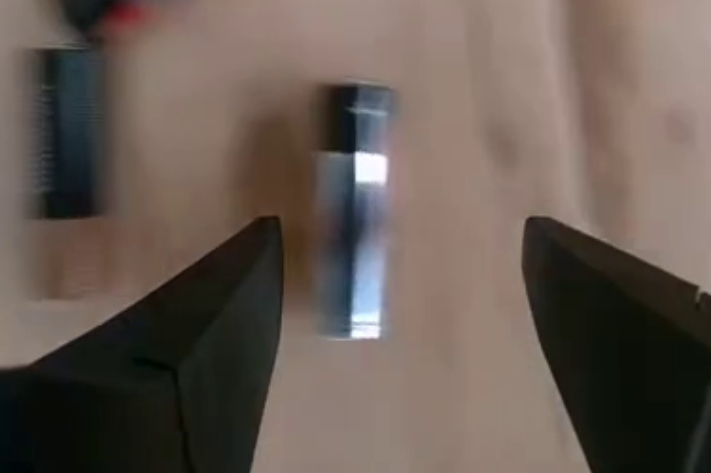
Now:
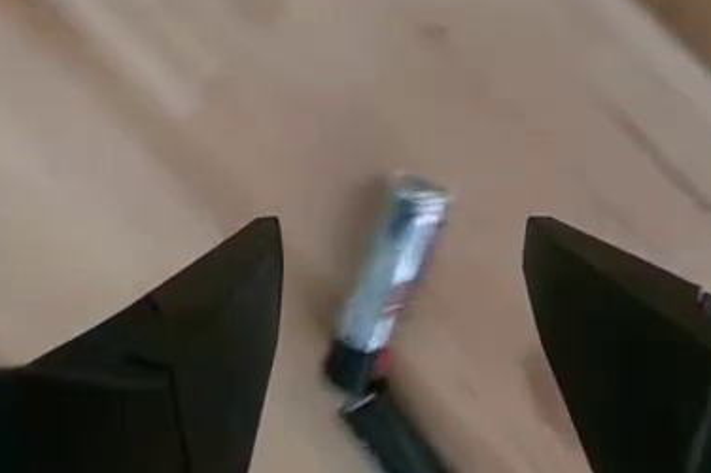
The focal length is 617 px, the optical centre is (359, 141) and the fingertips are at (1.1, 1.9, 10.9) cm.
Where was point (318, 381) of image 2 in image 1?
[35, 9]
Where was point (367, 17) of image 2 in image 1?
out of view
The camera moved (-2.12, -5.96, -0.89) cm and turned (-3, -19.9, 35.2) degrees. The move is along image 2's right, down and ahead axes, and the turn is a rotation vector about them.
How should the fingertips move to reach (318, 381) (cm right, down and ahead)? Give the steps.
In image 1: (35, 9)
Lens distortion: small
With the camera's turn undone = (35, 9) rotated by (3, 19.9, -35.2) degrees = (239, 123)
Parallax in y = 123 - 381 = -258 px
Pixels from centre = 123 - 141 = -18 px
Depth = (focal length · move down - pixels from centre · move ahead) / parallax = (617 · (-5.96) - (-18) · (-0.89)) / (-258) = (-3677.32 - 16.02) / (-258) = -3693.34 / (-258) = 14.3 cm
Right of the camera = (x - centre x) · depth / focal length = (318 - 359) · 14.3 / 617 = -1.0 cm
Down from the camera = (y - centre y) · depth / focal length = (381 - 141) · 14.3 / 617 = 5.6 cm
From the fingertips = (right, down, depth) - fingertips = (-1.0, 5.6, 14.3) - (1.1, 1.9, 10.9) = (-2.1, 3.7, 3.4) cm
Between the fingers? no
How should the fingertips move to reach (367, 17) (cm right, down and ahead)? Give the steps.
In image 1: out of view, so can't triangulate
Depth ≈ 12.5 cm
Right of the camera = (x - centre x) · depth / focal length = (367 - 359) · 12.5 / 617 = 0.2 cm
Down from the camera = (y - centre y) · depth / focal length = (17 - 141) · 12.5 / 617 = -2.5 cm
From the fingertips = (right, down, depth) - fingertips = (0.2, -2.5, 12.5) - (1.1, 1.9, 10.9) = (-0.9, -4.4, 1.6) cm
Between the fingers? no
